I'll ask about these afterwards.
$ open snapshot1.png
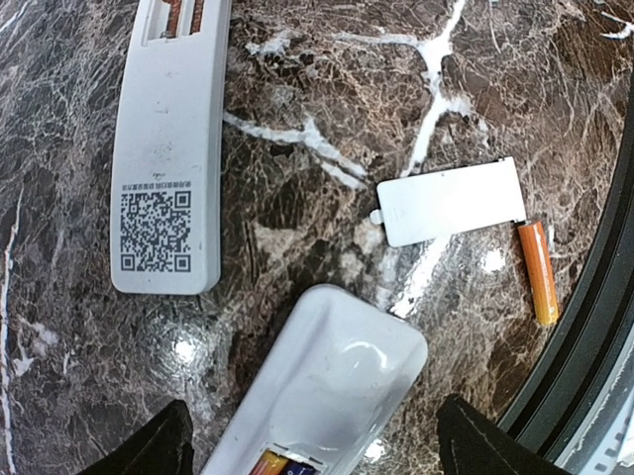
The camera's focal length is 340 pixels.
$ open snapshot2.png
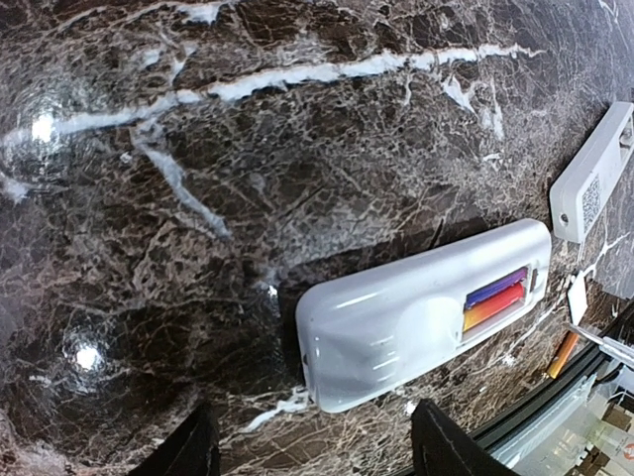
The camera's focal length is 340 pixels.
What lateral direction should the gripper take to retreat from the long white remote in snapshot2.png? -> left
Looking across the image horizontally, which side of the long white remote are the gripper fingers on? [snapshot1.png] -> right
